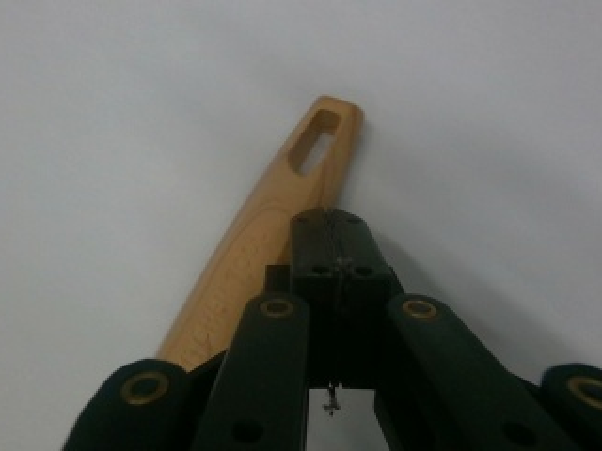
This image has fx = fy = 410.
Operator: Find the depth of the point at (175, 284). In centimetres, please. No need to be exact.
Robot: Close to 13 cm.
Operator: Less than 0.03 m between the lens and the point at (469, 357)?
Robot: Nope
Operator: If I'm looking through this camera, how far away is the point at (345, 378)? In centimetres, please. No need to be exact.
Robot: Around 8 cm.
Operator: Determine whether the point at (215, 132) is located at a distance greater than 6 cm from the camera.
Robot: Yep
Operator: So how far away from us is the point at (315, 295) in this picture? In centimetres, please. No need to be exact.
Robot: I'd say 8 cm.
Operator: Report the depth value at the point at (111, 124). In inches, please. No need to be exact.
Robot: Estimated at 6 in.
